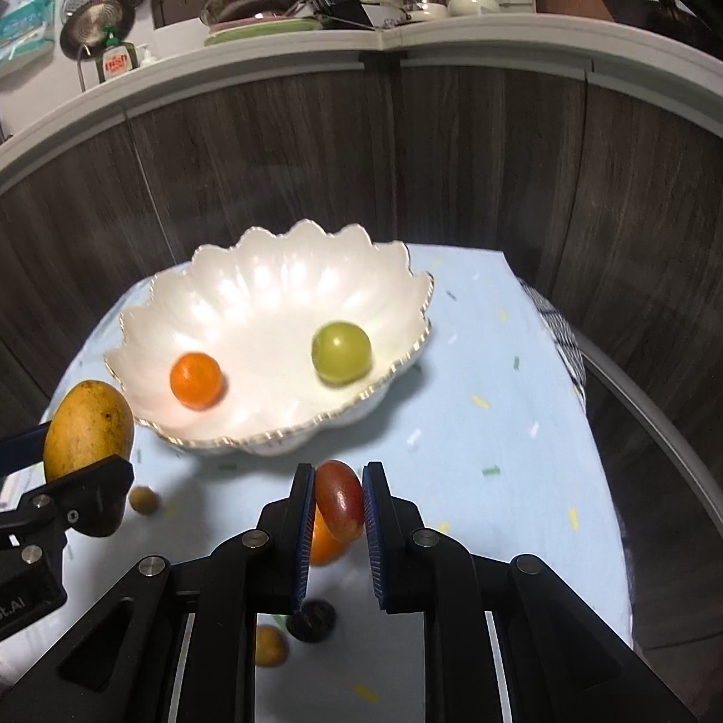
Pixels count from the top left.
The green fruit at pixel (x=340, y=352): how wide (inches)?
2in
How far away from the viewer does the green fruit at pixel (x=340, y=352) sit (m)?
0.25m
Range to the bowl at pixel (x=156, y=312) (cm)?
31cm
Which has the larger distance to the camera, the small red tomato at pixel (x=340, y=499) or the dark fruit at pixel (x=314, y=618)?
The dark fruit
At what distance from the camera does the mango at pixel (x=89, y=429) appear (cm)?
12cm
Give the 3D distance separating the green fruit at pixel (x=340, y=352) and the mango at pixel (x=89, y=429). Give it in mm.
176mm
